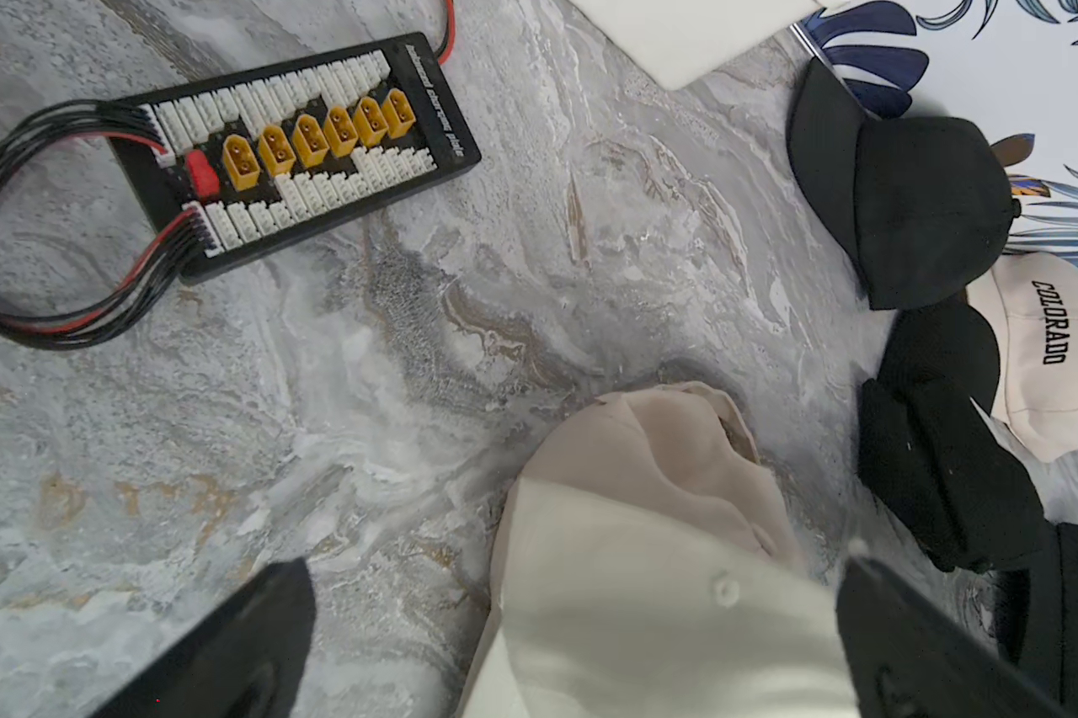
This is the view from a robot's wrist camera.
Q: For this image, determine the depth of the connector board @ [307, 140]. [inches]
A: 9.5 in
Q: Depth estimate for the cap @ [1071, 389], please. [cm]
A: 55.4 cm
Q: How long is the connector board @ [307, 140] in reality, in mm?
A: 137 mm
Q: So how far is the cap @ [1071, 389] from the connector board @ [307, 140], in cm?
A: 69.3 cm
